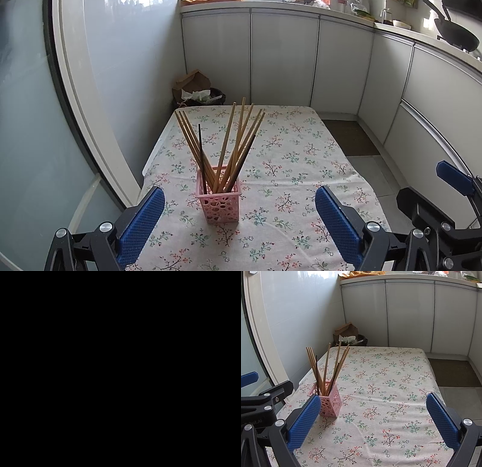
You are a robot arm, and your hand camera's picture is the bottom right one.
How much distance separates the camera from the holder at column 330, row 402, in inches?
about 14.7 inches
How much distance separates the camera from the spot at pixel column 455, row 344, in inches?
about 37.7 inches
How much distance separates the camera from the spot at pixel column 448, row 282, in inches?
about 26.9 inches
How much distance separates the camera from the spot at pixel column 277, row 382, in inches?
about 17.7 inches
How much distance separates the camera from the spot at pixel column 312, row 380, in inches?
about 23.1 inches
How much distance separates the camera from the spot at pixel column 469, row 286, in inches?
about 24.6 inches
